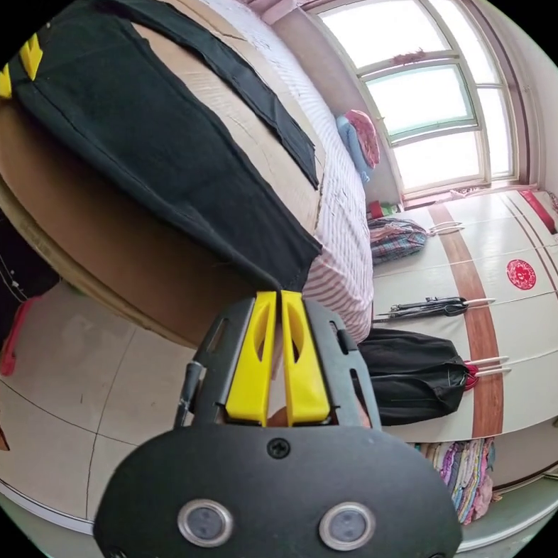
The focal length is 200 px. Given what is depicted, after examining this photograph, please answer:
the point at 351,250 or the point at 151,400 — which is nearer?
the point at 151,400

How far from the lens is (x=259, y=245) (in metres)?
0.43

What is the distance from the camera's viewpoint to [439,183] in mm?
3082

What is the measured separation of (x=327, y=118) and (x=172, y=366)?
9.240ft

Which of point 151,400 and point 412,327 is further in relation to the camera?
point 412,327

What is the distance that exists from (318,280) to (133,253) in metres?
0.77

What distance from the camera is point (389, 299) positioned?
8.008 feet

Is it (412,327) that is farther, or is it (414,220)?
(414,220)

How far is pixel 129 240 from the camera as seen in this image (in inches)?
8.05

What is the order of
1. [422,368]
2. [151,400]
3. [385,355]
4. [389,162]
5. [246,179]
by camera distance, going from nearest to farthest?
[246,179] → [151,400] → [422,368] → [385,355] → [389,162]

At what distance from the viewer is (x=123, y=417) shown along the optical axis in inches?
26.80

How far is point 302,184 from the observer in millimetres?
689

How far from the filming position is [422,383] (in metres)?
1.37

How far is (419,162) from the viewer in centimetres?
297.2

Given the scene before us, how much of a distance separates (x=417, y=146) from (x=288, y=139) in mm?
3799

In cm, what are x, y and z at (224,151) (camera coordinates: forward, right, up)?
(36.0, -11.1, 26.6)

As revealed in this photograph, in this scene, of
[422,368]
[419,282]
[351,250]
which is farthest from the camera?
[419,282]

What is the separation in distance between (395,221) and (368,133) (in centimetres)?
139.1

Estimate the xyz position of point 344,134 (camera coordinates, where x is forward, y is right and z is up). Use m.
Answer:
(2.184, 0.863, 1.924)

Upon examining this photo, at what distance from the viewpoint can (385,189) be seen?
11.103 feet

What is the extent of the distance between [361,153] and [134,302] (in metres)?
3.07

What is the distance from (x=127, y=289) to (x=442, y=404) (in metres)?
2.13

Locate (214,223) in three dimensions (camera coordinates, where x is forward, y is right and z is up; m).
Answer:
(0.331, -0.111, 0.097)
